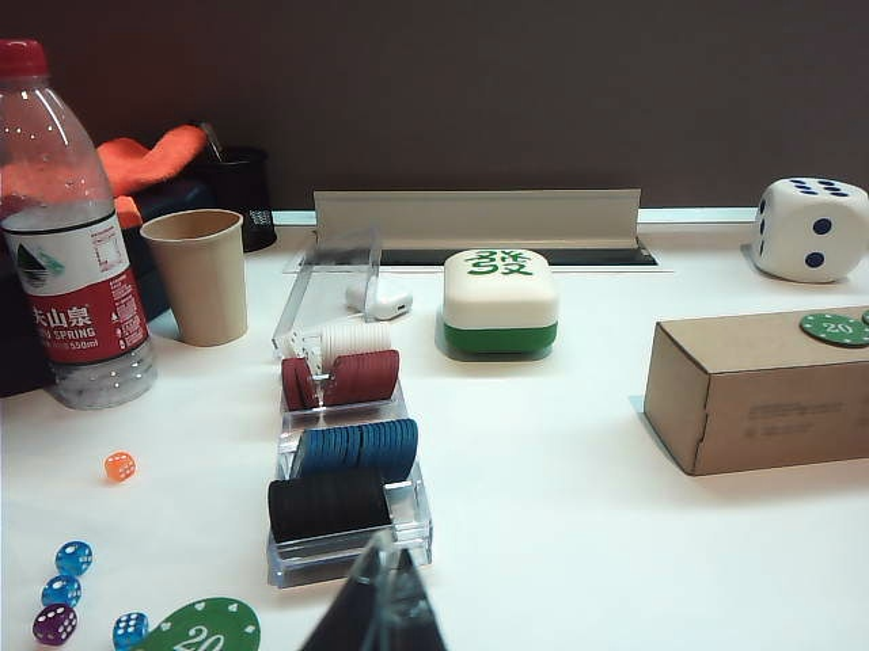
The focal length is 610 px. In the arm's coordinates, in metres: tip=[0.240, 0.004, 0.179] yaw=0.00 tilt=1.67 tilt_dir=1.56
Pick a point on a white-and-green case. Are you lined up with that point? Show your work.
White-and-green case: at (498, 301)
Where the gripper would land if lowered vertically: below the image
Offset right in the image ≈ 0.042 m
Offset up in the image ≈ 0.342 m
Image right, in the arm's axes = (cos(yaw), sin(yaw)) = (cos(0.00), sin(0.00)) = (1.000, 0.000)
Image up, in the arm's axes = (-sin(yaw), cos(yaw)) = (0.000, 1.000)
Move = offset right × image right + offset up × image up = 0.042 × (1.000, 0.000) + 0.342 × (0.000, 1.000) = (0.042, 0.342) m
Goal = tip + move = (0.240, 0.004) + (0.042, 0.342) = (0.282, 0.346) m
Length of the move = √(0.042² + 0.342²) = 0.345 m
Lined up (within 0.02 m)? 0.345 ≥ 0.02, so no
